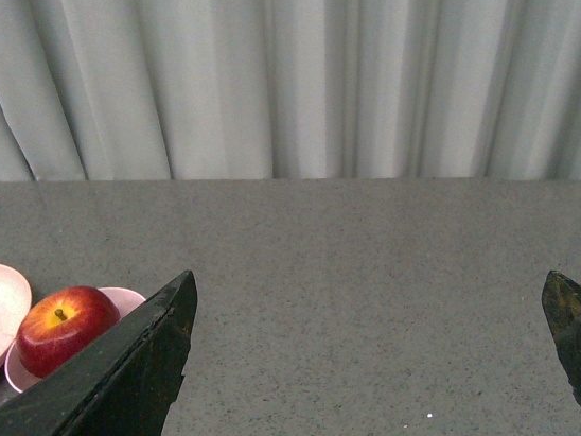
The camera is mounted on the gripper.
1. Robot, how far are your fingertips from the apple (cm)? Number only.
35.9
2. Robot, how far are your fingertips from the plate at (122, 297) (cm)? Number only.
41.5
